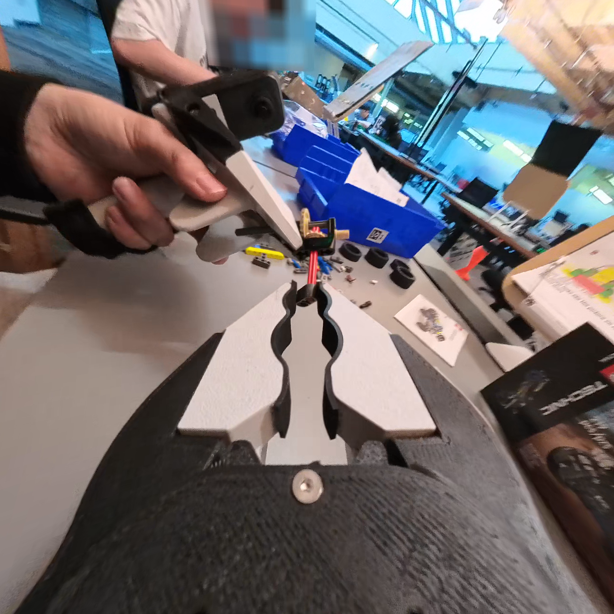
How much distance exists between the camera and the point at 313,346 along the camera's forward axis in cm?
27.2

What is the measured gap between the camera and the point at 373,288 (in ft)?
1.410

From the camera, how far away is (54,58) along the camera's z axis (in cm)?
265.9

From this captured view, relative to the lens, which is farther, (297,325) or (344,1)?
(344,1)

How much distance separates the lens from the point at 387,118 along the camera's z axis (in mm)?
4169

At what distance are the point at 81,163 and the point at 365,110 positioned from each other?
5.741m

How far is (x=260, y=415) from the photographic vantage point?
0.067 metres

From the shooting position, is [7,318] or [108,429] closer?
[108,429]

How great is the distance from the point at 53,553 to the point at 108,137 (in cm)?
21.2

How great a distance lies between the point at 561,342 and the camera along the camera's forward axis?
10.73 inches

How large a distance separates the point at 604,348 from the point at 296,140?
2.575 feet

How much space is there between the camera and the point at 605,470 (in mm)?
222

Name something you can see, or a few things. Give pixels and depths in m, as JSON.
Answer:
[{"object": "tan gear", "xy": [305, 219], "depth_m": 0.150}, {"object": "leaflet", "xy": [432, 329], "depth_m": 0.410}, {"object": "red axle", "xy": [312, 265], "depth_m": 0.141}, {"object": "black connector", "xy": [306, 296], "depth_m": 0.135}]

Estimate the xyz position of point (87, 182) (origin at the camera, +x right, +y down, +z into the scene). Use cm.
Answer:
(-14.6, -8.3, 17.2)

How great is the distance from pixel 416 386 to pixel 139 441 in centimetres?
7.3

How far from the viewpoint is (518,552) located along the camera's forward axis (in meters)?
0.043

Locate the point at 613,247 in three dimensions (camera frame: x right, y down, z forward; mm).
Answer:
(426, -82, 357)
